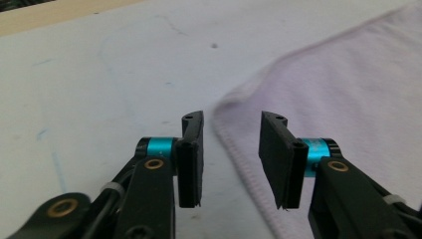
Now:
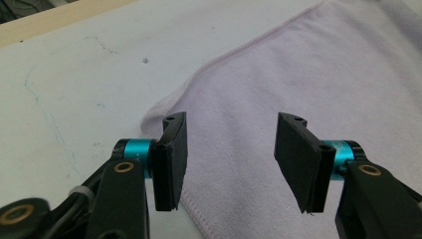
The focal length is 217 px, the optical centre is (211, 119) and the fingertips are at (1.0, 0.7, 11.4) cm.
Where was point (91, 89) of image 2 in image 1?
[160, 66]
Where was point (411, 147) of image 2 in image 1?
out of view
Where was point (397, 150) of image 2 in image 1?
out of view
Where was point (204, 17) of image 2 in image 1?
[274, 9]
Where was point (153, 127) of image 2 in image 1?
[224, 113]
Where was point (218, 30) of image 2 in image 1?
[288, 23]
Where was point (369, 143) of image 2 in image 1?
out of view
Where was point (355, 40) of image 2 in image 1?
out of view
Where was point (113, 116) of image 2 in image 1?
[183, 96]
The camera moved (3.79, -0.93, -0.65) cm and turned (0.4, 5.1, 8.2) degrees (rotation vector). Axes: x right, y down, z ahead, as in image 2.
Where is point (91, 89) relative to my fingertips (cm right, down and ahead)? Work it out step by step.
Same point in image 1: (160, 66)
Lens distortion: small
Without the rotation = (160, 66) rotated by (-0.4, -5.1, -8.2) degrees = (132, 76)
Shift in x = 132 - 91 = 41 px
Pixels from centre = 132 - 211 = -79 px
Depth = (focal length × move right - pixels from centre × move ahead) / shift = (217 × 3.79 - (-79) × (-0.65)) / 41 = (822.43 - 51.35) / 41 = 771.08 / 41 = 18.8 cm
Right of the camera = (x - centre x) × depth / focal length = (91 - 211) × 18.8 / 217 = -10.4 cm
Down from the camera = (y - centre y) × depth / focal length = (89 - 119) × 18.8 / 217 = -2.6 cm
From the fingertips = (right, down, depth) - fingertips = (-10.4, -2.6, 18.8) - (1.0, 0.7, 11.4) = (-11.4, -3.3, 7.4) cm
Between the fingers? no
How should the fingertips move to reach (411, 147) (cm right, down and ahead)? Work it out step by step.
Same point in image 1: out of view, so can't triangulate
Depth ≈ 17.0 cm
Right of the camera ≈ 15.9 cm
Down from the camera ≈ 2.2 cm
From the fingertips = (right, down, depth) - fingertips = (15.9, 2.2, 17.0) - (1.0, 0.7, 11.4) = (14.9, 1.5, 5.6) cm
Between the fingers? no
